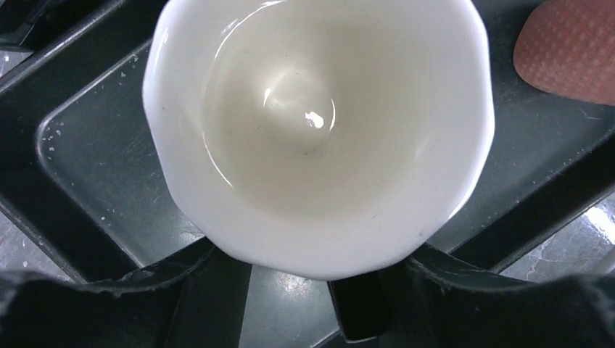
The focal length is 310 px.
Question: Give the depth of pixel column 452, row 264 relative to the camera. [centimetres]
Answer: 8.1 cm.

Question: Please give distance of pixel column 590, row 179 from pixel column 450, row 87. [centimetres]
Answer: Best guess: 18.3 cm.

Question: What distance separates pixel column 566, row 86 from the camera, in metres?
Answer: It's roughly 0.161 m from the lens.

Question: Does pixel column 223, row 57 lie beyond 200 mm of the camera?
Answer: no

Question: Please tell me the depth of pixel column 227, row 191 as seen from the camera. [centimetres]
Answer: The camera is 8.4 cm from pixel column 227, row 191.

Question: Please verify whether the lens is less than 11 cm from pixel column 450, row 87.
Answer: yes

